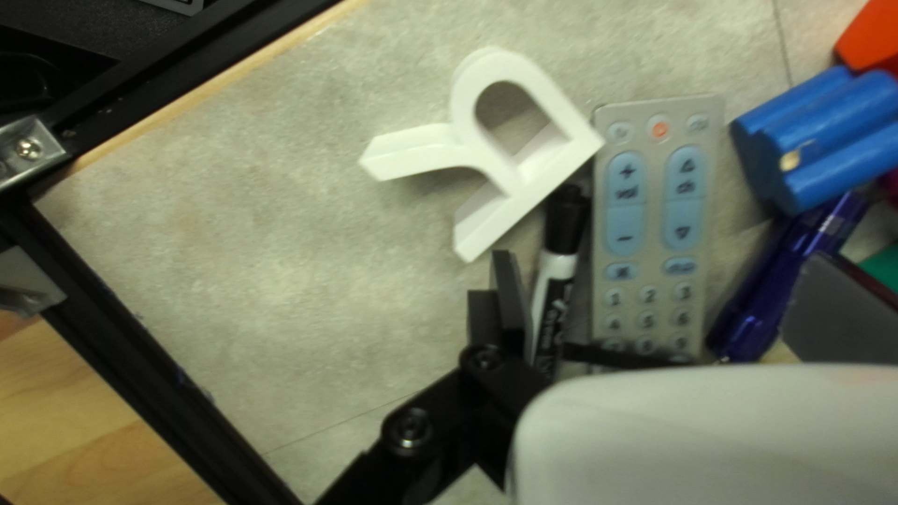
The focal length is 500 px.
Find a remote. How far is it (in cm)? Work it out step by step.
Location: (647, 220)
Edge pixels: (633, 353), (658, 99)
Size in pixels = √((658 − 633)² + (353 − 99)²) = 255 px
Real size ≈ 10.6 cm
Distance = focal length × real size / size in pixels = 500 × 10.6 / 255 = 20.8 cm
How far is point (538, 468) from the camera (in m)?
0.070
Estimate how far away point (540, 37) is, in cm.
19.1
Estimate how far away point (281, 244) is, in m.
0.227
